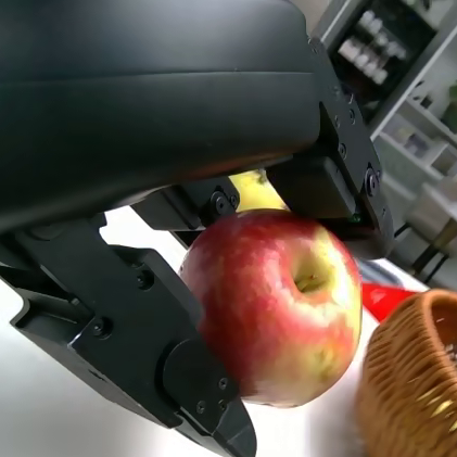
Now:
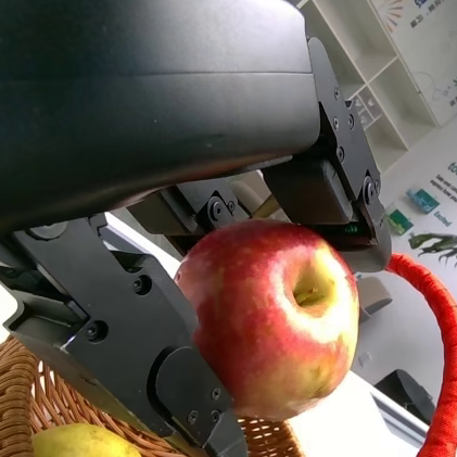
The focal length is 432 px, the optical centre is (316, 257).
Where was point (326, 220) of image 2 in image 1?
moved
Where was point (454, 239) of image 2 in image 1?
out of view
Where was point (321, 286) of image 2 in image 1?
moved
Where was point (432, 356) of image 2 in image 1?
out of view
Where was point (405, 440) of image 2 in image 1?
out of view
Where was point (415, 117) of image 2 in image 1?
out of view
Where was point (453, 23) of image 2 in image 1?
out of view
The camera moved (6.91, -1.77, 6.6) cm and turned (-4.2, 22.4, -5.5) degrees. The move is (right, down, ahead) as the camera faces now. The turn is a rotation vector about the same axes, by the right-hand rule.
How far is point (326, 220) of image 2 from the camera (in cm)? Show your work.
In image 1: it moved, so can't triangulate
Estimated depth ≈ 14.6 cm
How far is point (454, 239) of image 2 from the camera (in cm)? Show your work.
In image 1: out of view, so can't triangulate
Estimated depth ≈ 207.5 cm
